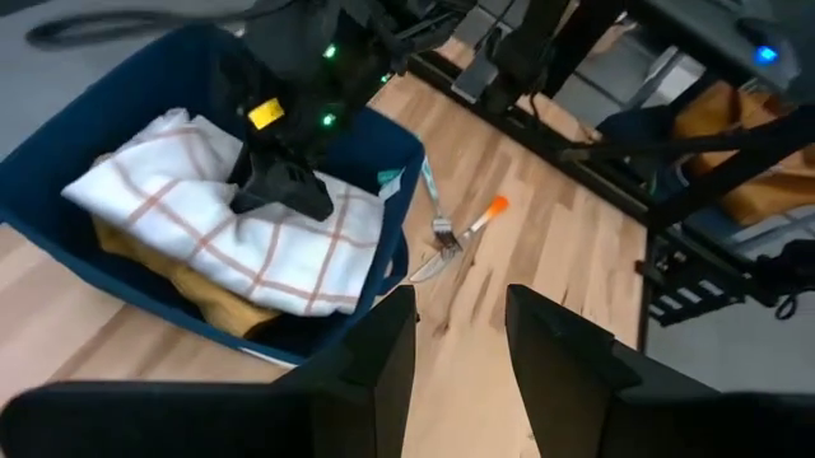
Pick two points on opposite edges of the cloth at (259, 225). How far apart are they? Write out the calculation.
Real span ~ 25.0 cm
Edges: (111, 158), (365, 273)
Apparent span = sqrt((365 - 111)**2 + (273 - 158)**2) = 279 px
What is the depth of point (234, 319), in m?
0.38
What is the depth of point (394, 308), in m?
0.09
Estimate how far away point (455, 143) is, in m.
0.76
